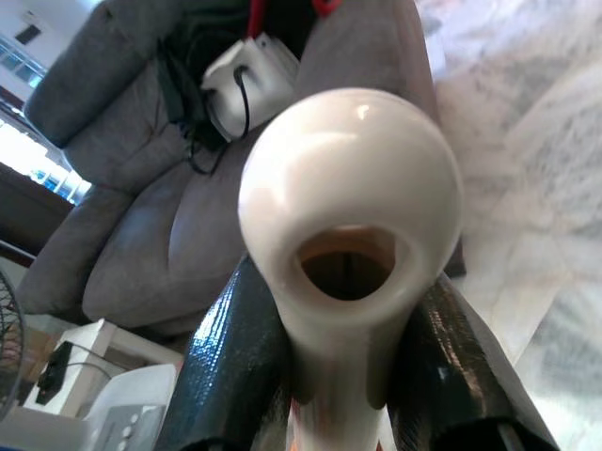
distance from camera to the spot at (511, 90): 110.9 centimetres
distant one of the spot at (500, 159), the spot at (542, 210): the spot at (500, 159)
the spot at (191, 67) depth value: 96.2 centimetres
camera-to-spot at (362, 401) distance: 7.5 centimetres
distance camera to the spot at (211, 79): 95.6 centimetres
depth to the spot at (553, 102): 98.8 centimetres
